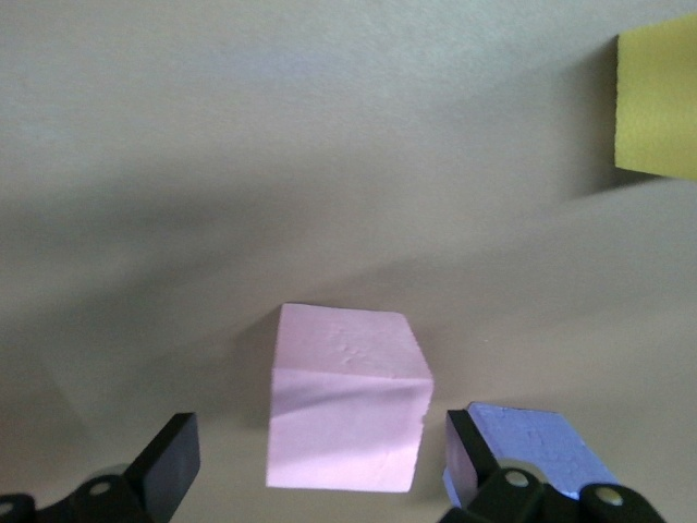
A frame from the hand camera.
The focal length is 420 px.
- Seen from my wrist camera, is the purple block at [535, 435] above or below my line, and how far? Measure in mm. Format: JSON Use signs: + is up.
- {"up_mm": -40}
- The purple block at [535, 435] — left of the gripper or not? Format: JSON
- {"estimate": false}
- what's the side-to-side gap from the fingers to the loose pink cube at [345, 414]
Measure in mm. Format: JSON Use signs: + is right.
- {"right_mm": 9}
